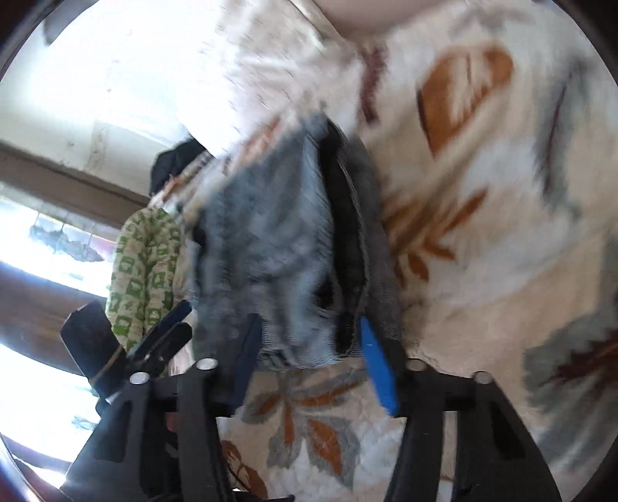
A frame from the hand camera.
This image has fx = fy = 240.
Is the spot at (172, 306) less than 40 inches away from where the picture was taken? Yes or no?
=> Yes.
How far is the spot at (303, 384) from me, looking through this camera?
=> 177 millimetres.
